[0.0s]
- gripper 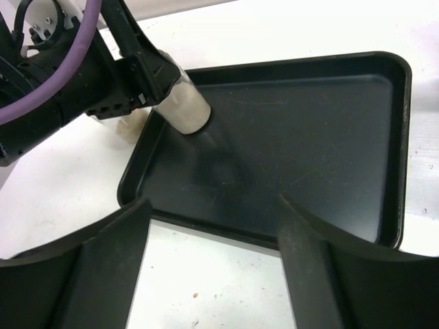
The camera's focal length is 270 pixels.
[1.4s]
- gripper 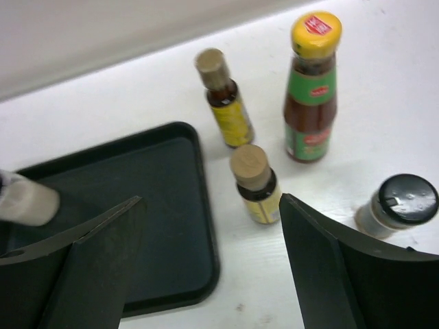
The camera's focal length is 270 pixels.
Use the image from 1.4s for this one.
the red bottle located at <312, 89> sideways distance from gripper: 0.079 metres to the right
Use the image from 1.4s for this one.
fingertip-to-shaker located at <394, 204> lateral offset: 0.139 metres to the right
